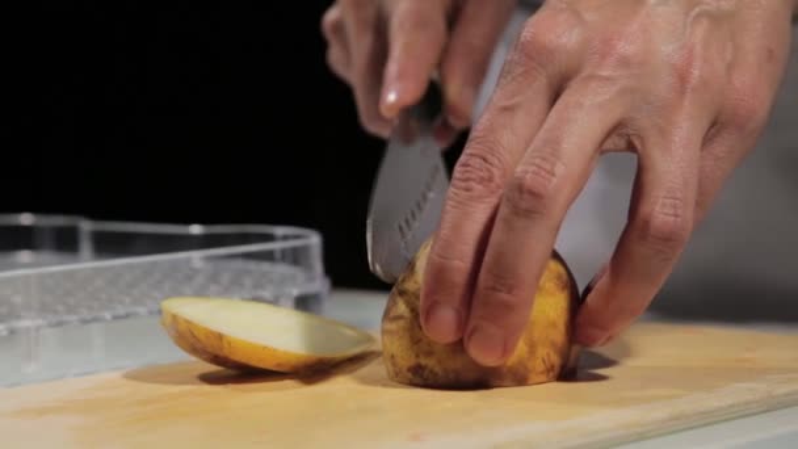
Q1. I want to know how far the knife located at (406,191) is from the potato slice located at (259,334). Answer in m. Use a full sentence.
A1. The distance of the knife located at (406,191) from the potato slice located at (259,334) is about 0.111 metres.

Q2. For this image, determine the depth of the potato slice. Answer in m. Use a full sentence.
A2. The distance between the lens and the potato slice is 0.609 metres.

